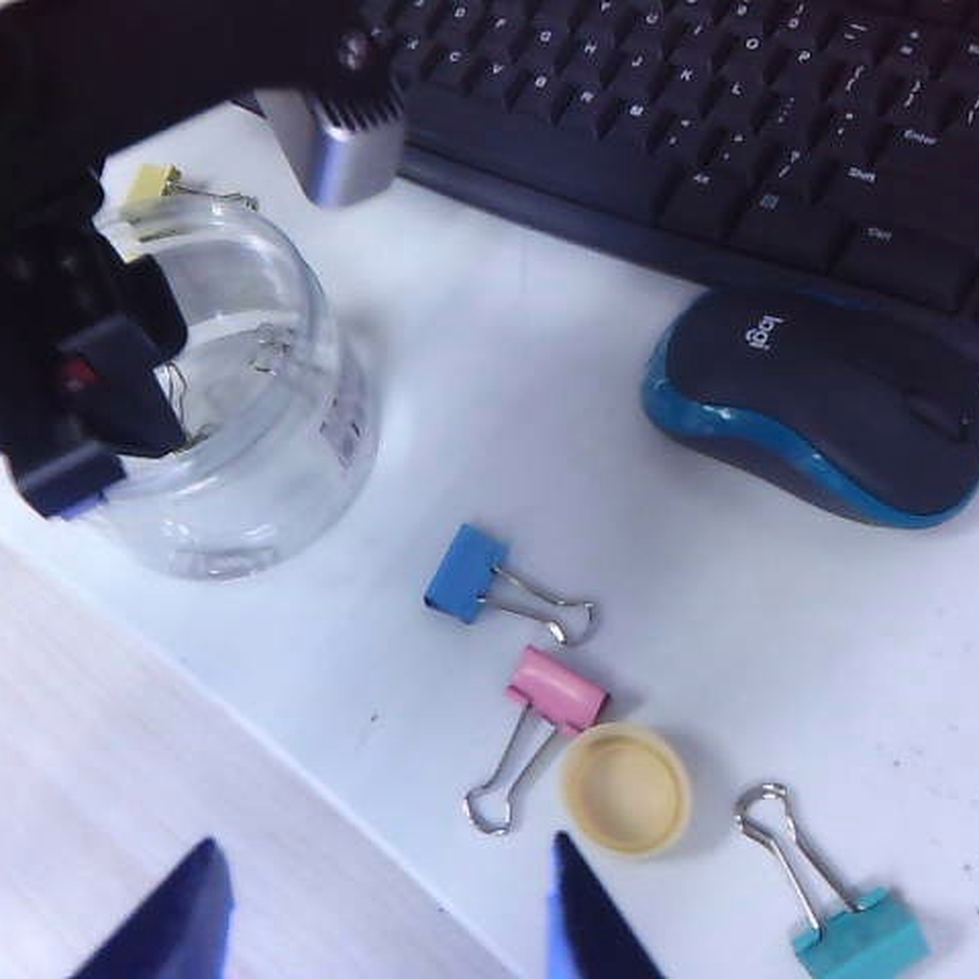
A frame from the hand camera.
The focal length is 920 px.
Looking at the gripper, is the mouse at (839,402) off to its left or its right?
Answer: right
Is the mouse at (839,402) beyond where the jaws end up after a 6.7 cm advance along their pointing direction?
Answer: yes
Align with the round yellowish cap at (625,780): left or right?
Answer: right
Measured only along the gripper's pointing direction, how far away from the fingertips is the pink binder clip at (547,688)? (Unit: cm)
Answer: 12.5 cm
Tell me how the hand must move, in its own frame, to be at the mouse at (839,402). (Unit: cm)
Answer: right 10.1 cm / down 2.9 cm / forward 16.4 cm
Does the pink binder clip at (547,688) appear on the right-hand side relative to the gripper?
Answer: yes
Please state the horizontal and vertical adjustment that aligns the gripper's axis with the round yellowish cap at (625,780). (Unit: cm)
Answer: right 4.4 cm / down 11.0 cm
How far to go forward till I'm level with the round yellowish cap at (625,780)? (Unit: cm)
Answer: 10.5 cm
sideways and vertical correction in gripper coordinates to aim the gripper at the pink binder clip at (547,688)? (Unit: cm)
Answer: right 2.4 cm / down 9.7 cm
